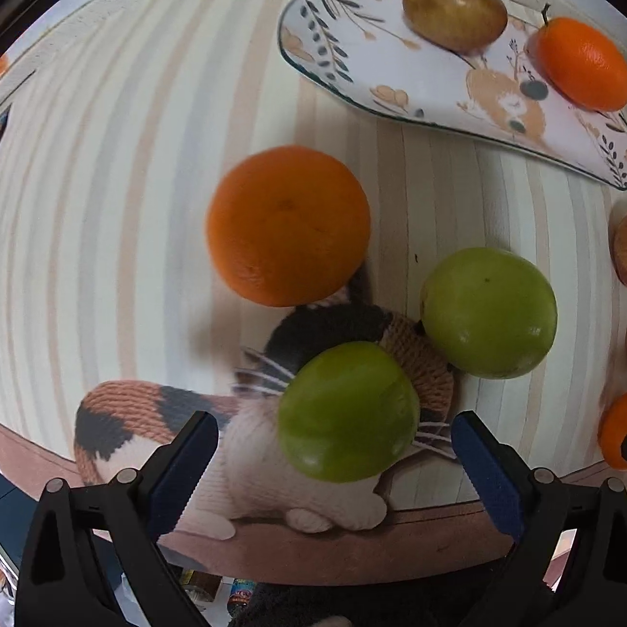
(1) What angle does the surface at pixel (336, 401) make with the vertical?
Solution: 71°
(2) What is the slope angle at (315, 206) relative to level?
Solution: 20°
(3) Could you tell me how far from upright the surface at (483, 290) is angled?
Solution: 60°
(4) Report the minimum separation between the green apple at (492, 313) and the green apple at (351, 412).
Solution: 1.7cm
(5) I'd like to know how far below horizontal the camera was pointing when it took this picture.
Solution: 87°
